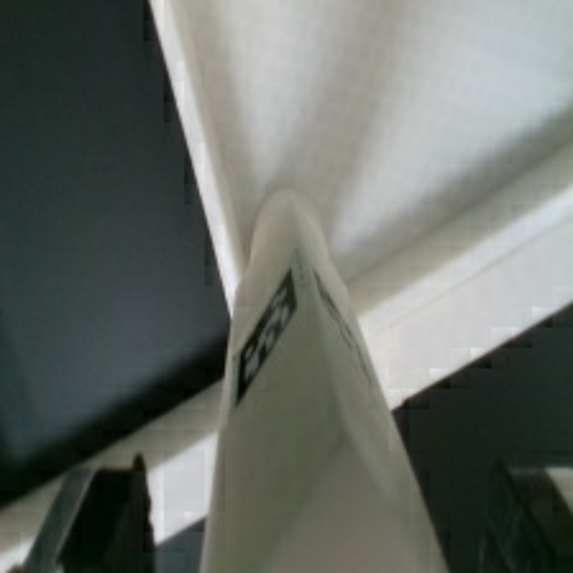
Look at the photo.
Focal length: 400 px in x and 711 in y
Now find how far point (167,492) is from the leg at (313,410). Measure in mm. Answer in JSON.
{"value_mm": 134}
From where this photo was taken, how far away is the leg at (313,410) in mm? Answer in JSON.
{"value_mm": 67}
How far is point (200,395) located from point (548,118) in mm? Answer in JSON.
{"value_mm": 178}
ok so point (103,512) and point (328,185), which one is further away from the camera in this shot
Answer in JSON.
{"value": "point (328,185)"}
